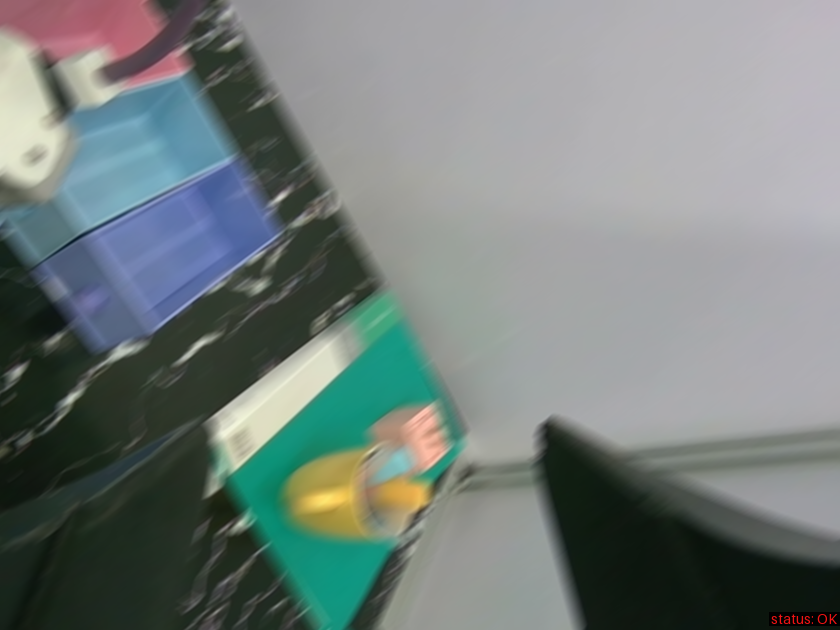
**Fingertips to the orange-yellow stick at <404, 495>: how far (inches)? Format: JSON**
{"result_in": 14.6}

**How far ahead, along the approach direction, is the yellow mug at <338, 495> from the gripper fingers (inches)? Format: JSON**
{"result_in": 5.2}

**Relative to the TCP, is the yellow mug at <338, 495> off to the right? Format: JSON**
{"result": false}

